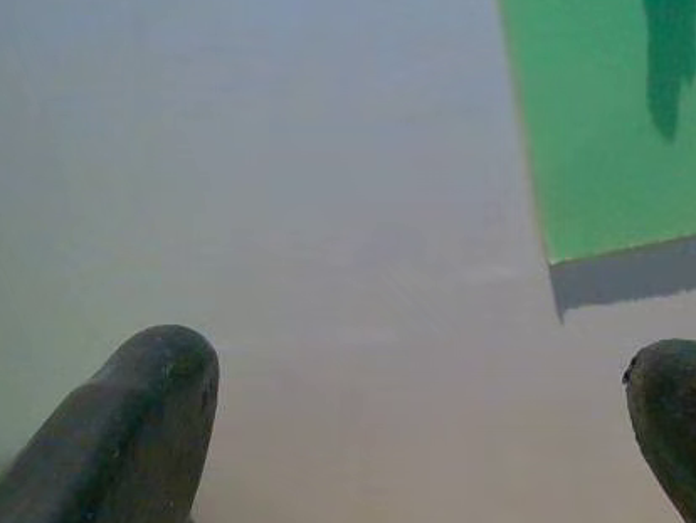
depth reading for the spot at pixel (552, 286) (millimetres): 476
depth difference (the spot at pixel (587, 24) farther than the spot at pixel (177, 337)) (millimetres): 288
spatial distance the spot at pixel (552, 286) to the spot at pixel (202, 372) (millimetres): 417
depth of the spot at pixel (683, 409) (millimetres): 83
